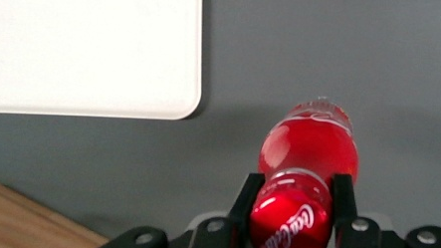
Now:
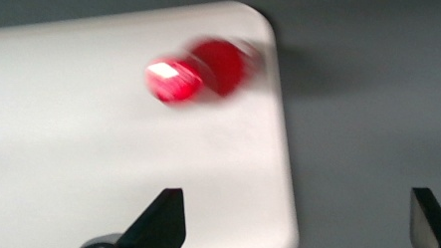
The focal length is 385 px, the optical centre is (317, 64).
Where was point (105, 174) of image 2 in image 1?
[44, 19]
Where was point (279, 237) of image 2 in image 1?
[186, 97]
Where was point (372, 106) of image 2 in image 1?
out of view
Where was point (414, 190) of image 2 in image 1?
on the gripper
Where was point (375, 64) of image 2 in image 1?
out of view
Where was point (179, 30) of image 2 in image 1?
out of view
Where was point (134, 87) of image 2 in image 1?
out of view
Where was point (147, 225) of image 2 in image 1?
on the gripper
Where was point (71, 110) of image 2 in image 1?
out of view
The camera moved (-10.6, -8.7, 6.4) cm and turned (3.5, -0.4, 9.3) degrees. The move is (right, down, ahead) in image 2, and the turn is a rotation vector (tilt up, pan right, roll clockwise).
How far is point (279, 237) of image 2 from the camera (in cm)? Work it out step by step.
In image 1: (186, 97)
Lens distortion: small
Corrected for the turn = (186, 97) rotated by (-3.5, 0.4, -9.3) degrees = (197, 141)
Shift in y = 141 − 237 = -96 px
Pixels from centre = 141 − 64 = 77 px
Depth = (focal length × move down − pixels from centre × move ahead) / shift = (385 × (-8.7) − 77 × 6.4) / (-96) = (-3349.5 − 492.8) / (-96) = -3842.3 / (-96) = 40.0 cm
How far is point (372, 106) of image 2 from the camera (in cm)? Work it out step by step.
In image 1: out of view, so can't triangulate
Depth by eye ≈ 39.7 cm
